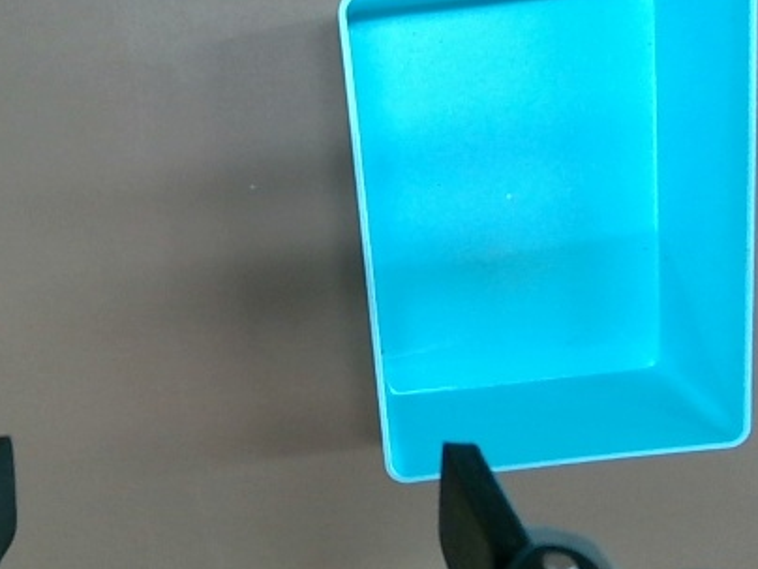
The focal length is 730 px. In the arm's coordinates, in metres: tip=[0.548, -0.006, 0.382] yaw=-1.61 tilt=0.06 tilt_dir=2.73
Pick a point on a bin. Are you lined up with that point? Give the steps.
Bin: pixel (552, 213)
Spot straight below the gripper: (274, 186)
Gap right in the picture ≈ 0.208 m
Gap up in the picture ≈ -0.022 m
Picture right, in the arm's axes = (cos(yaw), sin(yaw)) = (cos(-1.61), sin(-1.61)) = (-0.039, -0.999)
Picture up, in the arm's axes = (-sin(yaw), cos(yaw)) = (0.999, -0.039)
Move = gap right × picture right + gap up × picture up = 0.208 × (-0.039, -0.999) + (-0.022) × (0.999, -0.039) = (-0.030, -0.207) m
Goal = tip + move = (0.548, -0.006) + (-0.030, -0.207) = (0.518, -0.213) m
Length of the move = √((-0.030)² + (-0.207)²) = 0.209 m
Lined up (within 0.02 m)? 0.209 ≥ 0.02, so no
